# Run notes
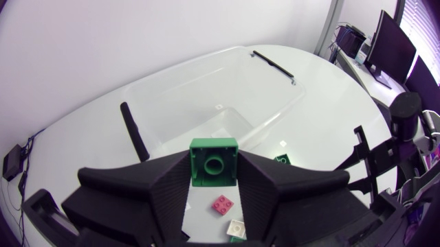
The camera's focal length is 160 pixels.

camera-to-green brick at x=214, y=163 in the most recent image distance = 105 millimeters
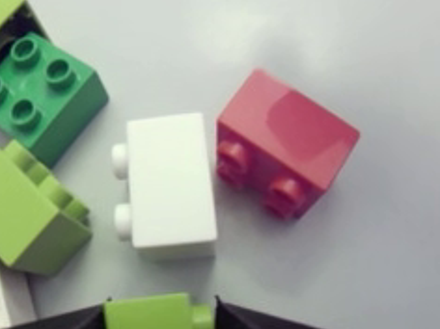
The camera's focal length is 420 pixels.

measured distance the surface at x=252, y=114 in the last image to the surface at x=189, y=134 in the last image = 16 millimeters
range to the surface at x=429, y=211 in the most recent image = 127 millimeters
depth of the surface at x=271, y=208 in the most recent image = 121 millimeters
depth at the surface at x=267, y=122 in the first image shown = 196 millimeters
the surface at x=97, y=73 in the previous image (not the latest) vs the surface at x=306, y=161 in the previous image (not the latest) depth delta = 79 millimeters
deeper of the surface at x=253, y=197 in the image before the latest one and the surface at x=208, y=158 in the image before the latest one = the surface at x=208, y=158 in the image before the latest one
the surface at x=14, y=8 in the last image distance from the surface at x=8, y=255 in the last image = 77 millimeters
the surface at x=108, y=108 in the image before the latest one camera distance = 430 millimeters
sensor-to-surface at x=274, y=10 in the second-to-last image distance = 636 millimeters
